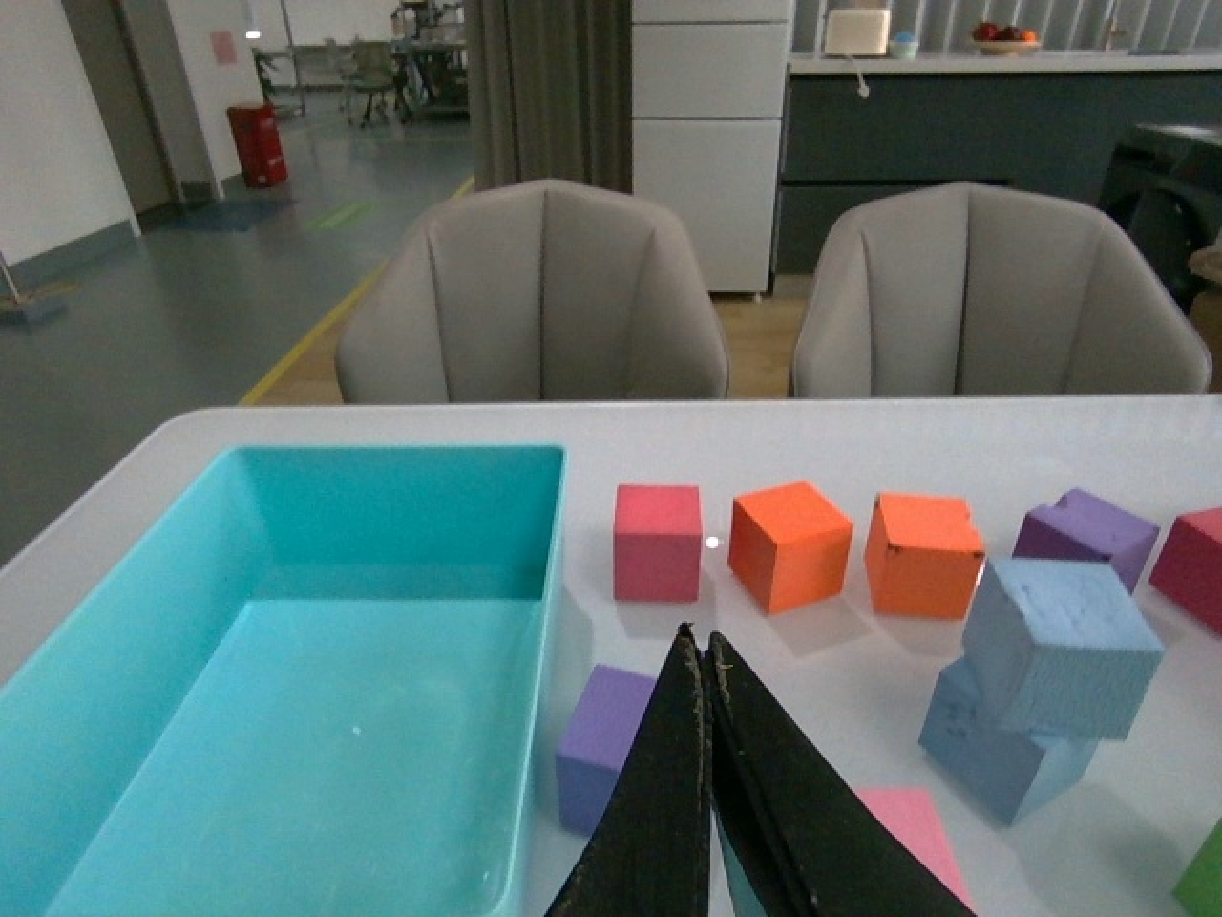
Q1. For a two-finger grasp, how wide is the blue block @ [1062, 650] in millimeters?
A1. 88

